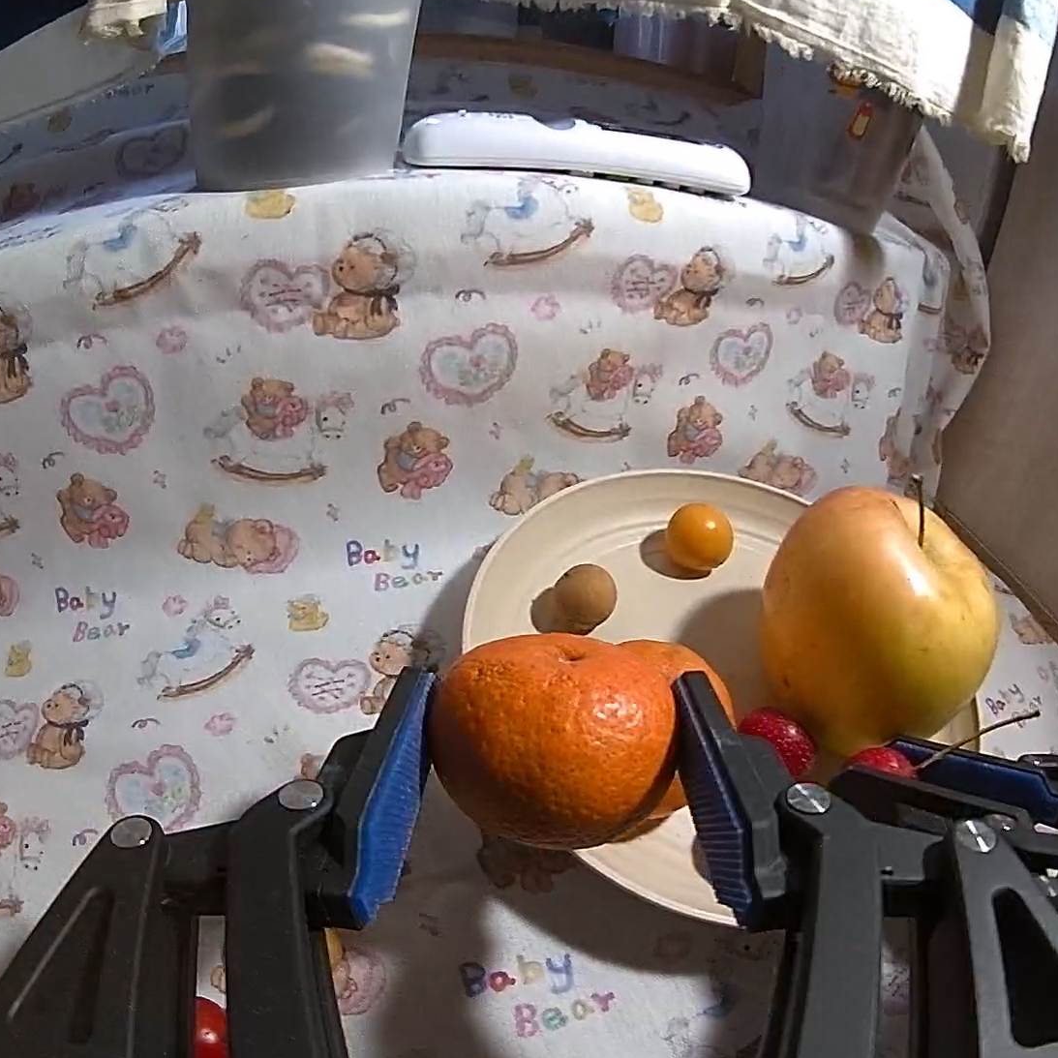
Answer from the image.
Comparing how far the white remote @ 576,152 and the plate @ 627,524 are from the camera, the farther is the plate.
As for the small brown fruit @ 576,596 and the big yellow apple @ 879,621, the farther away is the small brown fruit.
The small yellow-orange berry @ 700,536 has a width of 2.8 cm.
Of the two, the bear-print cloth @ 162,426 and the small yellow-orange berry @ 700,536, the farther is the small yellow-orange berry.
